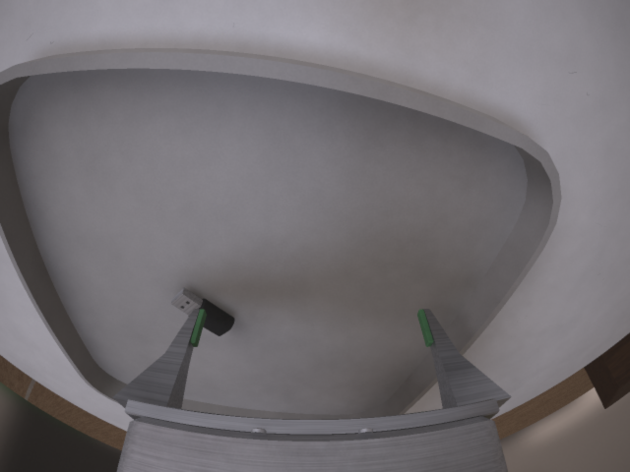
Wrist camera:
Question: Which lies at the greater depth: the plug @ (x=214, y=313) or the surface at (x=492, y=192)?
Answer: plug @ (x=214, y=313)

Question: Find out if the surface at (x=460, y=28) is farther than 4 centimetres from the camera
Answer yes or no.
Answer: yes

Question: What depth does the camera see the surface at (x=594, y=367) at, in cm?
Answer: 72.8

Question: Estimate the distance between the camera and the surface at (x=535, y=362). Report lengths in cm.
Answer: 22.9

